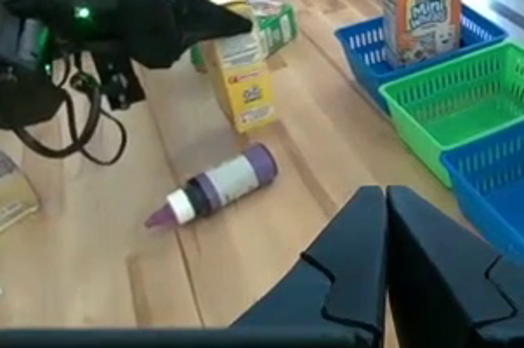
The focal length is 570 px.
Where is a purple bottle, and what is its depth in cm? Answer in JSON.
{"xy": [216, 187], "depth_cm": 47.7}
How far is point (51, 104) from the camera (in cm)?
40.5
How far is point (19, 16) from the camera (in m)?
0.404
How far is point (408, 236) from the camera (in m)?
0.083
